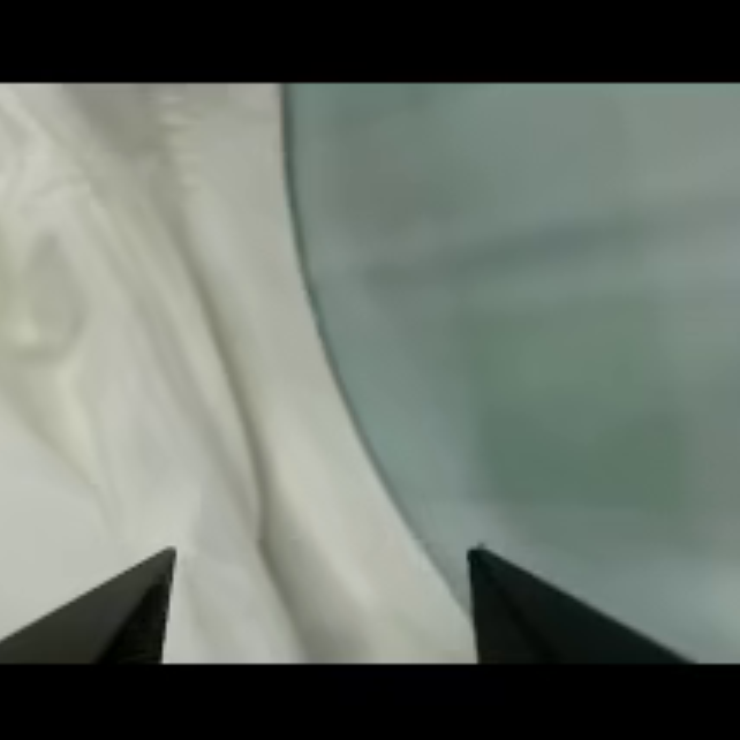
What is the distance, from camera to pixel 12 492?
27.5 centimetres

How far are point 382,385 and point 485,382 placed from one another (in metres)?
0.025

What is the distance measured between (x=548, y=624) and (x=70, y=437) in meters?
0.166

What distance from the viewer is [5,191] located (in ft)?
0.756

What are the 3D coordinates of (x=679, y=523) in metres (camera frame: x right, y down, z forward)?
(0.060, 0.030, 0.156)

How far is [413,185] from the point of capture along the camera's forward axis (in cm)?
16.8

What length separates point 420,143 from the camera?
0.541ft

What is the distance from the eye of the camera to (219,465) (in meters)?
0.216

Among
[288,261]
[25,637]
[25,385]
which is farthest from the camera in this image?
[25,385]

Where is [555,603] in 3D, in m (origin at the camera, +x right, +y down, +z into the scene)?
(0.037, 0.047, 0.159)

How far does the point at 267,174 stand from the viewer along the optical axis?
0.605ft

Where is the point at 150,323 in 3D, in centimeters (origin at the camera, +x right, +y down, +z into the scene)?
(-6.0, -1.3, 21.6)

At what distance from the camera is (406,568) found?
0.193 meters

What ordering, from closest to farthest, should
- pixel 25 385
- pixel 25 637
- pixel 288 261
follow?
1. pixel 25 637
2. pixel 288 261
3. pixel 25 385

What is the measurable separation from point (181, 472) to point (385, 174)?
0.106 metres

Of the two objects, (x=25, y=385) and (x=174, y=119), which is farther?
(x=25, y=385)

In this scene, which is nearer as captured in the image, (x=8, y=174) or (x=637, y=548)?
(x=637, y=548)

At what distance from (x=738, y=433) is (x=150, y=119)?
0.492 feet

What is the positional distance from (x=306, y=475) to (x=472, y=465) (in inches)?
1.86

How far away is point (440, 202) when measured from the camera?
166 mm

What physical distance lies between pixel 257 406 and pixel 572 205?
0.094 meters

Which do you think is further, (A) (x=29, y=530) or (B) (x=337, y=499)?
(A) (x=29, y=530)

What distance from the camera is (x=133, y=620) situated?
0.155 m
